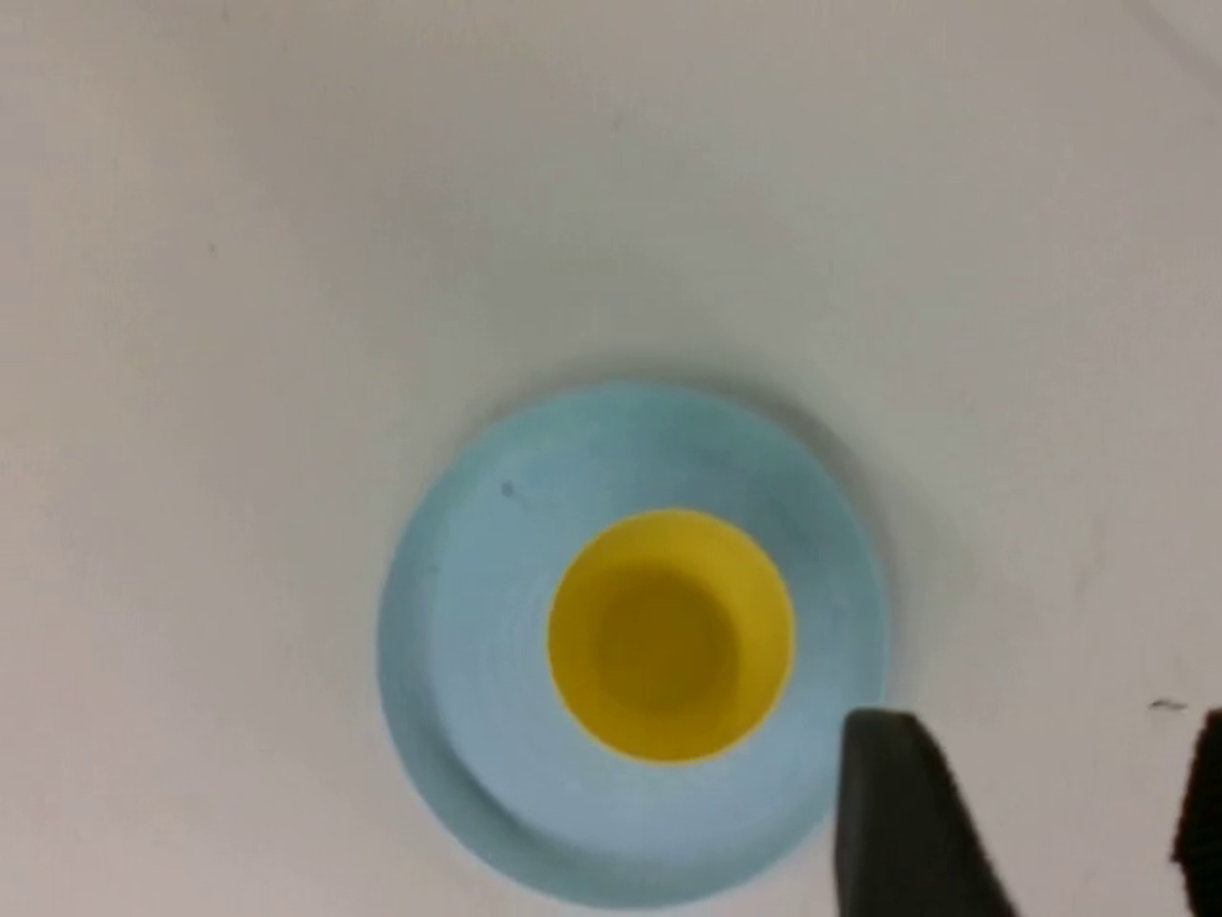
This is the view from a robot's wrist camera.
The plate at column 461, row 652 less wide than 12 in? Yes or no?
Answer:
Yes
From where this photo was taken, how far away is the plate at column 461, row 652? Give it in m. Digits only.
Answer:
0.430
